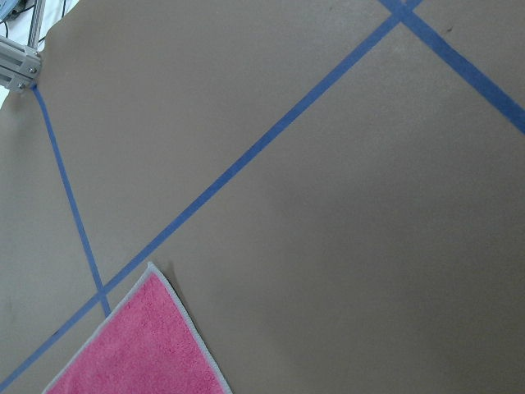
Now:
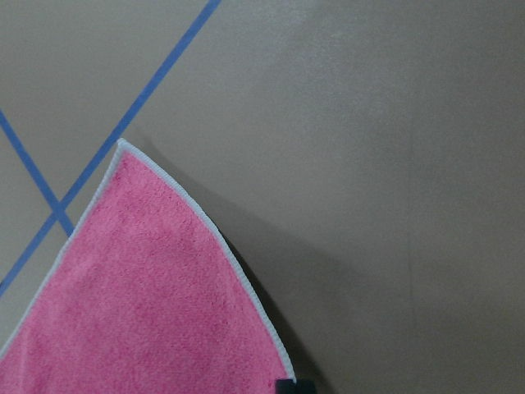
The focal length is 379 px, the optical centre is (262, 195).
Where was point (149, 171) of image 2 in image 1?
[167, 293]
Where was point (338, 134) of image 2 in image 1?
[299, 328]
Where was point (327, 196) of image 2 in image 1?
[282, 373]
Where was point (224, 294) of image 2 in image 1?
out of view
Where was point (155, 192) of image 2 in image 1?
[169, 313]
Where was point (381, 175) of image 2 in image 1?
[321, 375]
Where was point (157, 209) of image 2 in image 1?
[168, 328]
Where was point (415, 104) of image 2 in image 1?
[356, 331]
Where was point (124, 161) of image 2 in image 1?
[151, 278]
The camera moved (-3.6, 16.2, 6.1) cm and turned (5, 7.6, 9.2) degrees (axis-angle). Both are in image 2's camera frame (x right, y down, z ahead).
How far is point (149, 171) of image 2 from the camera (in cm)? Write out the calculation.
Match in image 1: (167, 293)
Lens distortion: small
With the camera's turn undone = (167, 293) rotated by (-5, -7.6, -9.2) degrees = (129, 353)
Parallax in y = 353 - 171 = 182 px
Pixels from centre = 353 - 195 = 158 px
Depth = (focal length * move down - pixels from centre * move ahead) / parallax = (379 * 16.2 - 158 * 6.1) / 182 = (6139.8 - 963.8) / 182 = 5176 / 182 = 28.4 cm
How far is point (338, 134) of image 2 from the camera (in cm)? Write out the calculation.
Match in image 1: (299, 328)
Lens distortion: small
With the camera's turn undone = (299, 328) rotated by (-5, -7.6, -9.2) degrees = (273, 361)
Parallax in y = 361 - 134 = 227 px
Pixels from centre = 361 - 195 = 166 px
Depth = (focal length * move down - pixels from centre * move ahead) / parallax = (379 * 16.2 - 166 * 6.1) / 227 = (6139.8 - 1012.6) / 227 = 5127.2 / 227 = 22.6 cm
